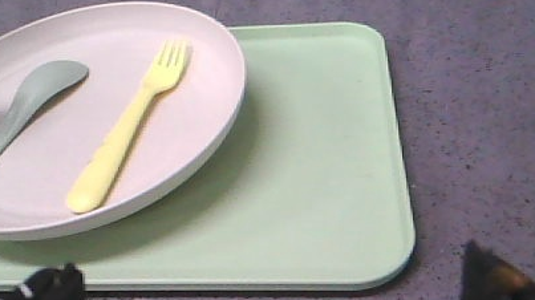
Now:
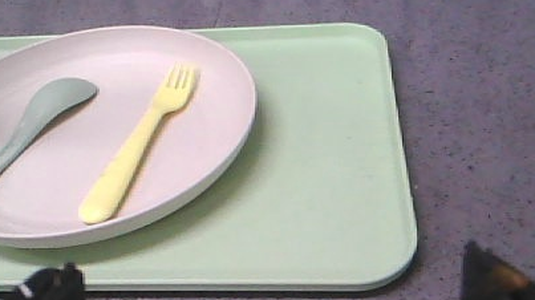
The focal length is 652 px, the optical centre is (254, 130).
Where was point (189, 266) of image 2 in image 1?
[186, 265]
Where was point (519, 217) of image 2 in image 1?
[517, 215]
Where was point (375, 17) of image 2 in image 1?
[373, 17]
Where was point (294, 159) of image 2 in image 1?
[291, 159]
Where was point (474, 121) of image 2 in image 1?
[472, 120]
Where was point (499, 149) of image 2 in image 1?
[497, 148]
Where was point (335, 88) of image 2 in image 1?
[333, 87]
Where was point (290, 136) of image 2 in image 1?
[287, 135]
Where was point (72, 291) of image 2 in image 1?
on the gripper
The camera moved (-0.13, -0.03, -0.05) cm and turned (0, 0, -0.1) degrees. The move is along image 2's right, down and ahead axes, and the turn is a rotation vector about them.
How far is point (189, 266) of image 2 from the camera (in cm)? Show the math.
In image 1: (186, 265)
Lens distortion: small
Without the rotation = (186, 265) rotated by (0, 0, 0.1) degrees = (186, 265)
Shift in x = 186 - 189 = -3 px, too small to triangulate
Depth ≈ 35.6 cm
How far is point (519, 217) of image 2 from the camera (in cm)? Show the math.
In image 1: (517, 215)
Lens distortion: small
Without the rotation = (517, 215) rotated by (0, 0, 0.1) degrees = (517, 215)
Shift in x = 517 - 519 = -2 px, too small to triangulate
Depth ≈ 36.5 cm
